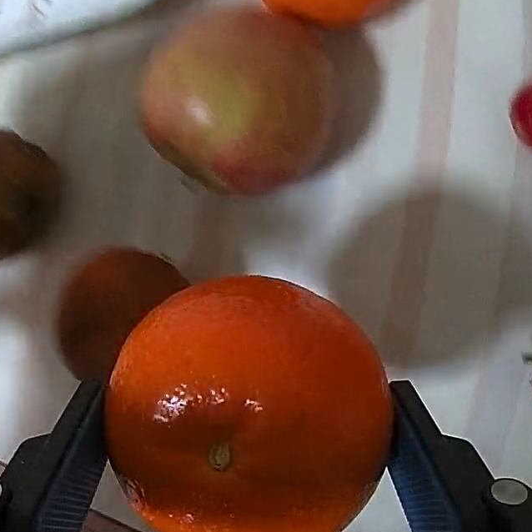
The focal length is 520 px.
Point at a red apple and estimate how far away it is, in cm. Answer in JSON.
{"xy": [240, 87], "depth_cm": 14.7}
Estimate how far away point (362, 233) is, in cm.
19.1
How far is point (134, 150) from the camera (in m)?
0.225
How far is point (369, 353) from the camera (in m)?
0.102
